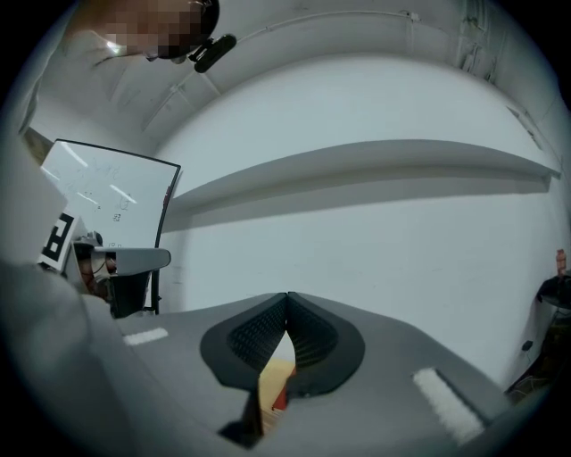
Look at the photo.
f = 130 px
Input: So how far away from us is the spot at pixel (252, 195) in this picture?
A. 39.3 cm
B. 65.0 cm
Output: B
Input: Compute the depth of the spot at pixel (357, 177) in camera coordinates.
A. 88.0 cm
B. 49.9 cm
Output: B
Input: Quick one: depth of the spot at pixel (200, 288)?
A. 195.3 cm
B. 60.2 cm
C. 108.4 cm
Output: B
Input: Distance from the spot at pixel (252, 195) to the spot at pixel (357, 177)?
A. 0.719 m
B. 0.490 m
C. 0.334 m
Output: B
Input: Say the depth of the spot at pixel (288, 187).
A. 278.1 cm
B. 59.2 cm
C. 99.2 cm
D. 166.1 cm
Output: B
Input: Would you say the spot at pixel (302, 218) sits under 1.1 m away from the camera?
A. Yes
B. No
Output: A
